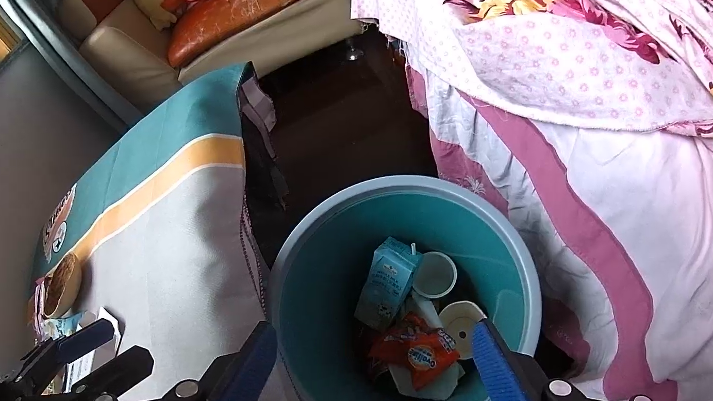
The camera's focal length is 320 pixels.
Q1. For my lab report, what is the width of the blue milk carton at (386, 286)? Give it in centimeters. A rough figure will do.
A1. 5 centimeters

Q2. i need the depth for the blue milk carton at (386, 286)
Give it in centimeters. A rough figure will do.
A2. 36 centimeters

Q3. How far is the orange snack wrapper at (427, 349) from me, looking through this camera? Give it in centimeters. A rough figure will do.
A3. 34 centimeters

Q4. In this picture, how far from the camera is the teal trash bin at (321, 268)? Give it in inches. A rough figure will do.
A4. 13 inches

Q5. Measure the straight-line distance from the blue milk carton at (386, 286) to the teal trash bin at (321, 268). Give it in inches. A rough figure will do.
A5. 3 inches

